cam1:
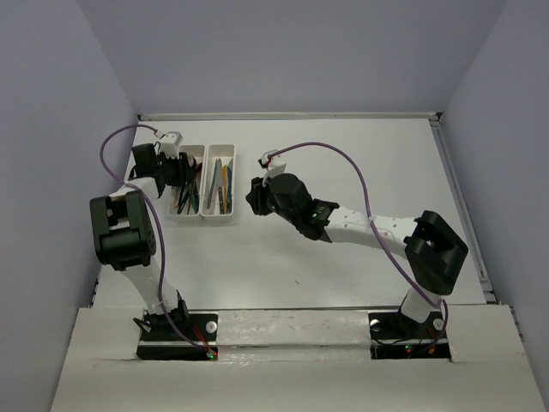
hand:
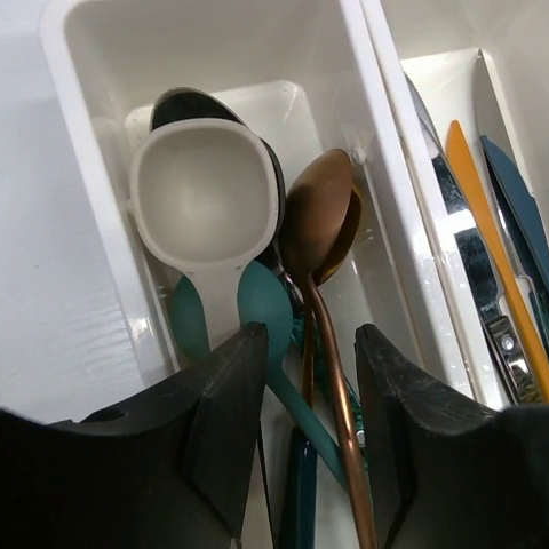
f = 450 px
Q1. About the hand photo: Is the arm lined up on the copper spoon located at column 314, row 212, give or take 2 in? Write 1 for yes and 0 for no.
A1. 1

